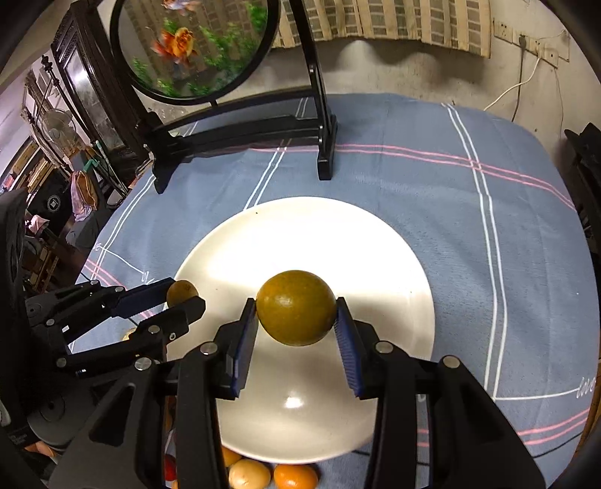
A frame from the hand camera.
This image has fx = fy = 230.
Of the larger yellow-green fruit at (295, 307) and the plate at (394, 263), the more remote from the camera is the plate.
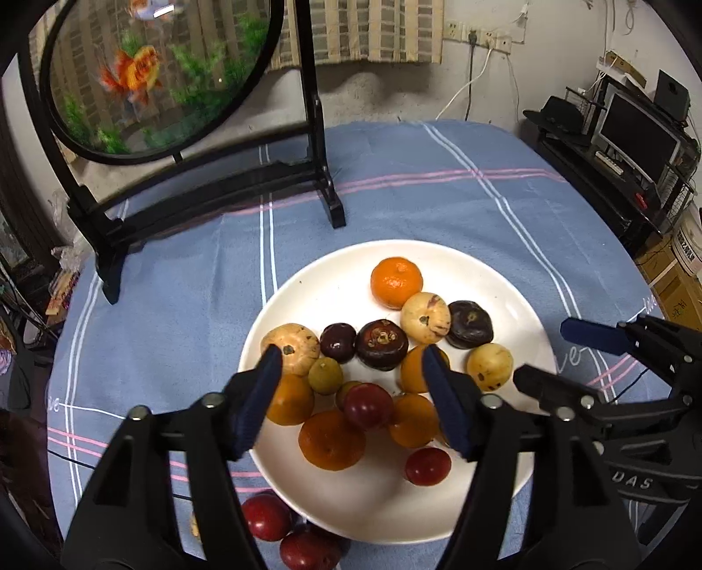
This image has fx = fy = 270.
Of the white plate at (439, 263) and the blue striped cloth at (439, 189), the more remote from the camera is the blue striped cloth.
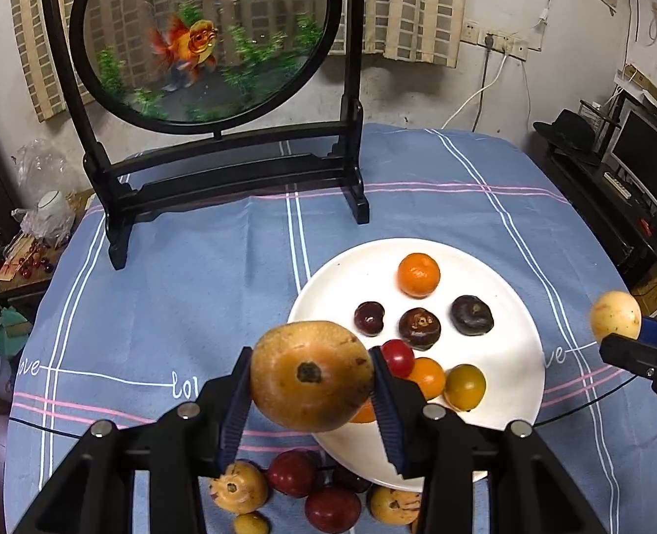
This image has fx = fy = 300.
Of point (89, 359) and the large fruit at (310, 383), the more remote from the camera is point (89, 359).
